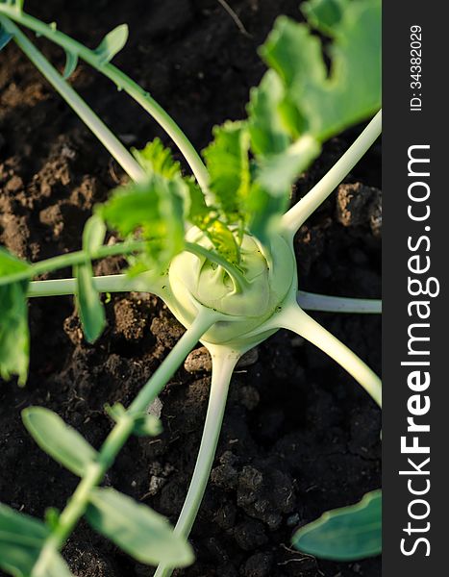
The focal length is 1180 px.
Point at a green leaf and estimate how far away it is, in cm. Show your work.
Position in the image: (137, 529)
Edges: (90, 499), (190, 563)
Span in the image = √((190 - 90)² + (563 - 499)²) = 119 px
Real span ≈ 5.0 cm
Depth = focal length × real span / span in the image = 1180 × 5.0 / 119 = 49.6 cm
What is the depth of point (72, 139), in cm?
81.2
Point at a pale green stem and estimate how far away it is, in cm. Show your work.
Position in the image: (121, 439)
Edges: (35, 569), (206, 310)
Span in the image = √((206 - 35)² + (569 - 310)²) = 310 px
Real span ≈ 13.6 cm
Depth = focal length × real span / span in the image = 1180 × 13.6 / 310 = 51.8 cm
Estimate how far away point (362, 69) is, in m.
0.46
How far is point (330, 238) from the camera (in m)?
0.79
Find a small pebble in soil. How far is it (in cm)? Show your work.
Position in the image: (360, 206)
Edges: (338, 187), (381, 226)
Span in the image = √((381 - 338)² + (226 - 187)²) = 58 px
Real span ≈ 3.8 cm
Depth = focal length × real span / span in the image = 1180 × 3.8 / 58 = 77.3 cm
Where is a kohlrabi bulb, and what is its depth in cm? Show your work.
Position in the image: (223, 288)
Edges: (169, 299), (295, 274)
Span in the image = √((295 - 169)² + (299 - 274)²) = 128 px
Real span ≈ 7.1 cm
Depth = focal length × real span / span in the image = 1180 × 7.1 / 128 = 65.5 cm
